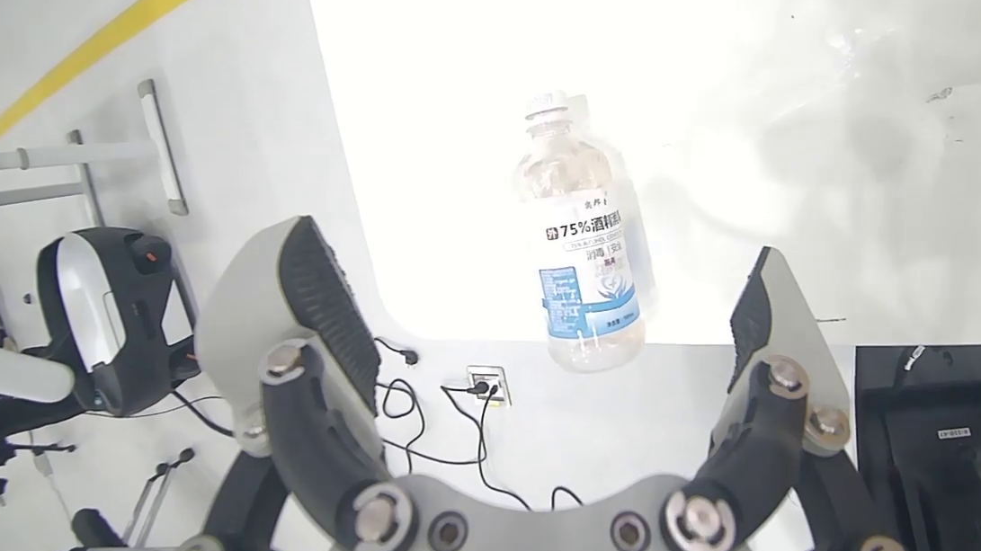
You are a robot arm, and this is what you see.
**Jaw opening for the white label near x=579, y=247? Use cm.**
~5.3cm

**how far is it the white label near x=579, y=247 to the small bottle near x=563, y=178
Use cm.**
~4.5cm

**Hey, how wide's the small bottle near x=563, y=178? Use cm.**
~5.5cm

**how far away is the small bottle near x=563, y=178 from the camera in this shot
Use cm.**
~26.4cm

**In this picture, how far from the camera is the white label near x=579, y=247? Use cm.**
~25.0cm

